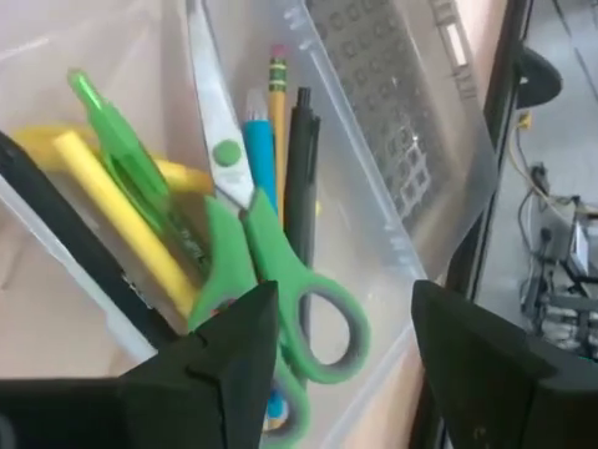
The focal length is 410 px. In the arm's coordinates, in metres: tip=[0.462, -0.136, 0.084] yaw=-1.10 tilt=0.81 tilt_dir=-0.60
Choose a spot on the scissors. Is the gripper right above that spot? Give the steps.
Scissors: at (253, 256)
Spot straight below the gripper: (231, 276)
Offset right in the image ≈ 0.011 m
Offset up in the image ≈ 0.007 m
Image right, in the arm's axes = (cos(yaw), sin(yaw)) = (cos(-1.10), sin(-1.10)) = (0.454, -0.891)
Image up, in the arm's axes = (-sin(yaw), cos(yaw)) = (0.891, 0.454)
Move = offset right × image right + offset up × image up = 0.011 × (0.454, -0.891) + 0.007 × (0.891, 0.454) = (0.011, -0.007) m
Target = tip + move = (0.462, -0.136) + (0.011, -0.007) = (0.473, -0.143) m
Distance to move = √(0.011² + (-0.007)²) = 0.013 m
Lined up (within 0.02 m)? 0.013 < 0.02, so yes
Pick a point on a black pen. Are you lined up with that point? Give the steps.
Black pen: at (4, 154)
Spot straight below the gripper: (231, 276)
Offset right in the image ≈ -0.067 m
Offset up in the image ≈ 0.040 m
Image right, in the arm's axes = (cos(yaw), sin(yaw)) = (cos(-1.10), sin(-1.10)) = (0.454, -0.891)
Image up, in the arm's axes = (-sin(yaw), cos(yaw)) = (0.891, 0.454)
Move = offset right × image right + offset up × image up = -0.067 × (0.454, -0.891) + 0.040 × (0.891, 0.454) = (0.005, 0.078) m
Target = tip + move = (0.462, -0.136) + (0.005, 0.078) = (0.467, -0.058) m
Distance to move = √(0.005² + 0.078²) = 0.078 m
Lined up (within 0.02 m)? 0.078 ≥ 0.02, so no
